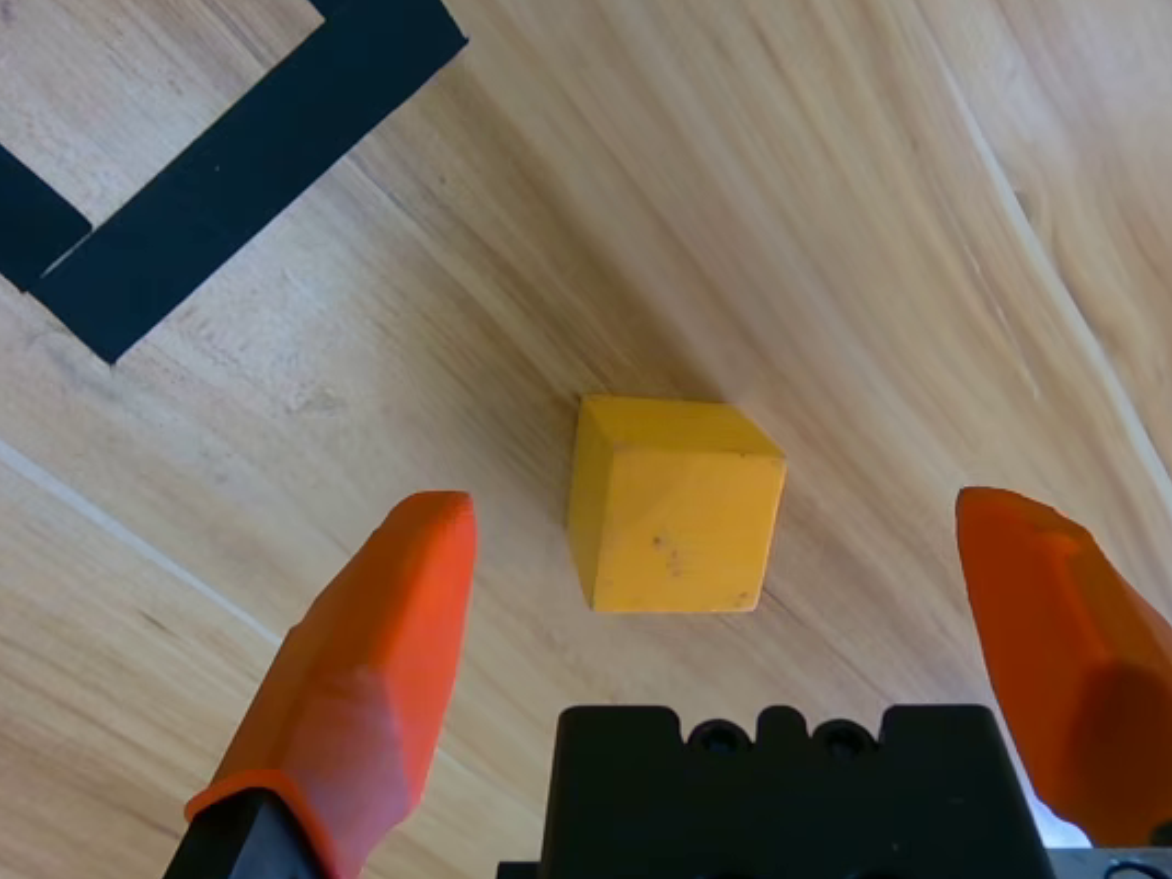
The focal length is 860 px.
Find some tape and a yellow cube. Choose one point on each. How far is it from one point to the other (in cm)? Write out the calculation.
Tape: pixel (224, 167), depth: about 17.4 cm
Yellow cube: pixel (673, 503), depth: about 18.7 cm
Offset across the image: about 11.5 cm
Depth offset = 18.7 - 17.4 = 1.3 cm
Straight-line distance = sqrt(offset across the image^2 + depth offset^2) = sqrt(11.5^2 + 1.3^2) = 11.6 cm
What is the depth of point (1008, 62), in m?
0.213
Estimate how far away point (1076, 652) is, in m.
0.109
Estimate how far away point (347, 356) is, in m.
0.194
